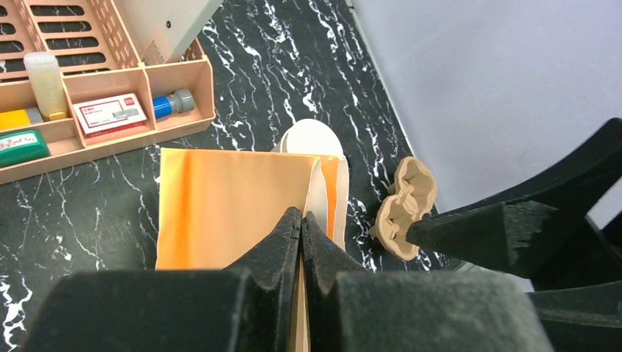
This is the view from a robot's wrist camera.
1. Does the gap between the lens and point [339, 117] exceed 97 cm?
nope
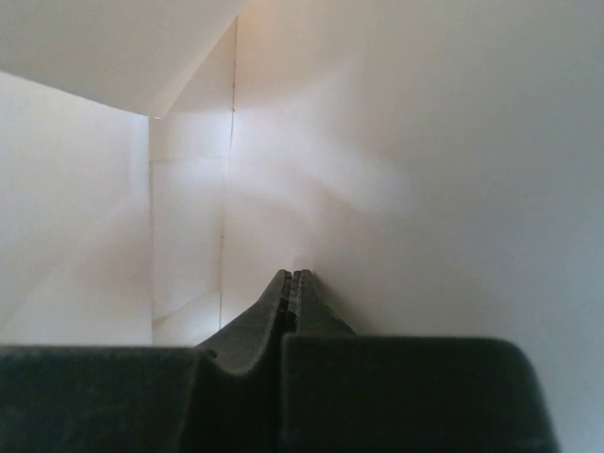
2. Does the gap between the lens and point [520, 368] exceed 2 cm?
yep
